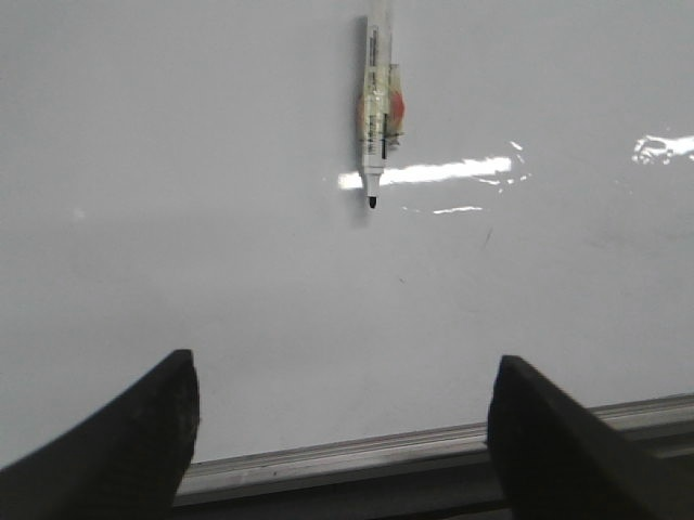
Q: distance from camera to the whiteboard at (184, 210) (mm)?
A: Around 339 mm.
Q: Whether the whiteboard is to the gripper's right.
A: No.
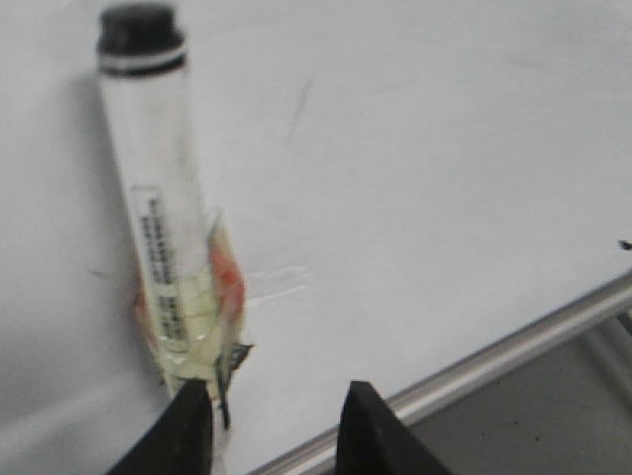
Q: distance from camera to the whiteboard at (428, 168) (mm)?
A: Around 176 mm.
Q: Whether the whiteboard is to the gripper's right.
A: Yes.
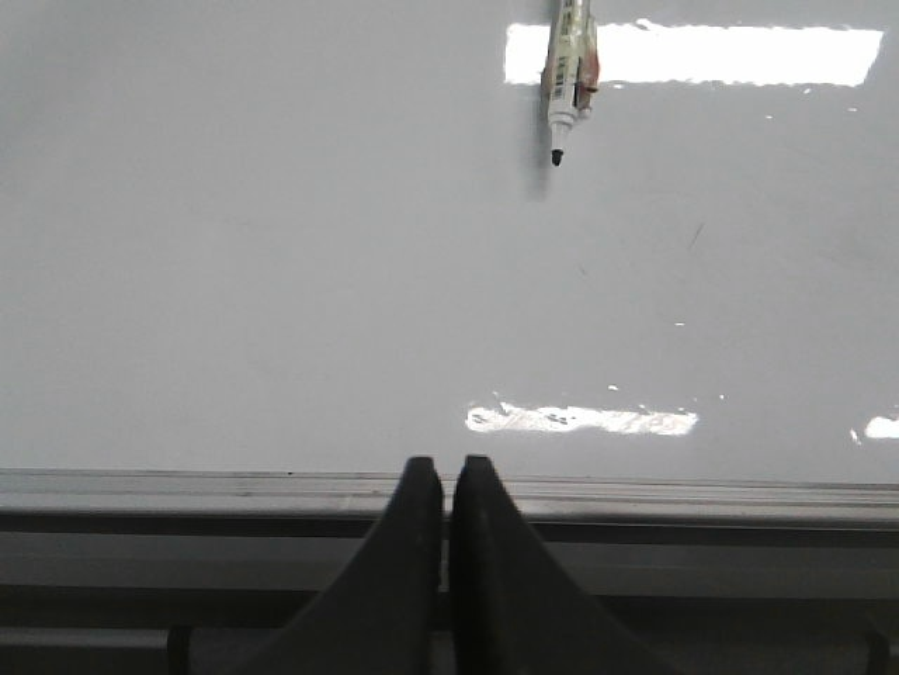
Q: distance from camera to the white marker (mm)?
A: Around 359 mm.
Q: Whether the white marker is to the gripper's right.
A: Yes.
